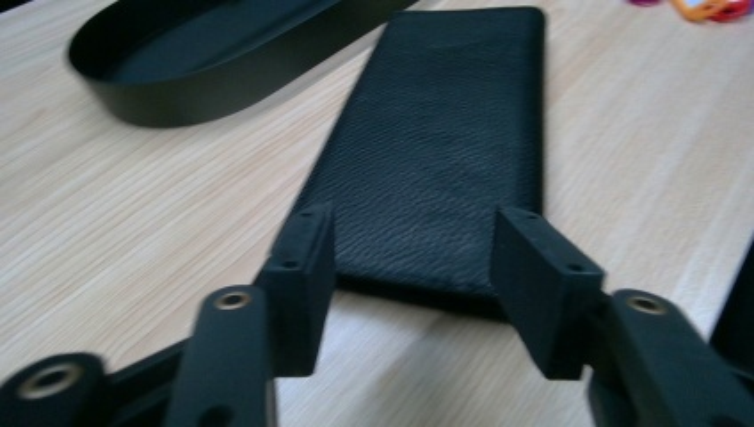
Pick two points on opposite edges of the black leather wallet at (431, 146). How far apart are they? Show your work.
True size ~ 9.4 cm
Endpoints: (334, 126), (542, 170)
Size in pixels = sqrt((542 - 334)**2 + (170 - 126)**2) = 213 px
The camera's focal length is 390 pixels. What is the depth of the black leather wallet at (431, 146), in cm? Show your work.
Depth = focal length * true size / size in pixels = 390 * 9.4 / 213 = 17.2 cm
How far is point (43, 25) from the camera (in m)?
0.352
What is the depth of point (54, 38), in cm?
33.2
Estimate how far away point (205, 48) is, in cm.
28.3
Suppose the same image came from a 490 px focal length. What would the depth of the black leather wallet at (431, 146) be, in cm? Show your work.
Depth = focal length * true size / size in pixels = 490 * 9.4 / 213 = 21.6 cm
